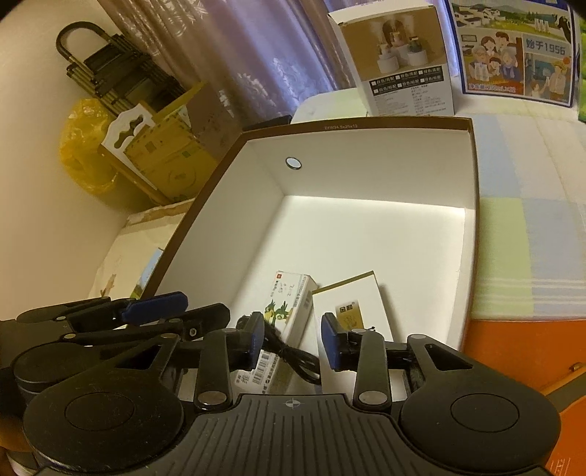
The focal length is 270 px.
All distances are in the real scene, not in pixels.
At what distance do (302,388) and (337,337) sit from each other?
6.40 inches

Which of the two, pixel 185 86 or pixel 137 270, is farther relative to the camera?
pixel 185 86

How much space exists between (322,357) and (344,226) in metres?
0.164

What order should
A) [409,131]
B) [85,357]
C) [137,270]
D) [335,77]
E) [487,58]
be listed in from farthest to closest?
[335,77]
[137,270]
[487,58]
[409,131]
[85,357]

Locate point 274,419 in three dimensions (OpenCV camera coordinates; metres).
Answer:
(-0.004, 0.036, 0.051)

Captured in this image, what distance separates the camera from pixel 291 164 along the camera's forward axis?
12.49 inches

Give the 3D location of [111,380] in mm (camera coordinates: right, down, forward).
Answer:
(-47, 33, 54)

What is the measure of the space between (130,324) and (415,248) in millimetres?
268

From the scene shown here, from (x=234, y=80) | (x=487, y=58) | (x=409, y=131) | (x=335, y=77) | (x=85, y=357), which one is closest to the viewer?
(x=85, y=357)

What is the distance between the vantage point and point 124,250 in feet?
3.889

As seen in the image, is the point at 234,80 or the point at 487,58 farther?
the point at 234,80

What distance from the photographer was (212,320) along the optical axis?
17.1 cm

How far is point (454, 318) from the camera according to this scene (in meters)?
0.207

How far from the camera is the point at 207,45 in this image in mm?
1142

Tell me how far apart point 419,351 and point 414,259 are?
201mm

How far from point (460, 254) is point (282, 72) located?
143.6cm

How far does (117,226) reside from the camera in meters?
1.322

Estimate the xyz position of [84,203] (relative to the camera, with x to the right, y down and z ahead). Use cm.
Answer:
(-109.9, -26.3, 113.1)

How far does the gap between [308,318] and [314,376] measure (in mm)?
66

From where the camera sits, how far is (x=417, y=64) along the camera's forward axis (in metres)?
0.273

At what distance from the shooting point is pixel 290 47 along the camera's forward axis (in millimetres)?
1107

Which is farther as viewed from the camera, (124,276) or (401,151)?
(124,276)

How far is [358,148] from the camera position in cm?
25.2
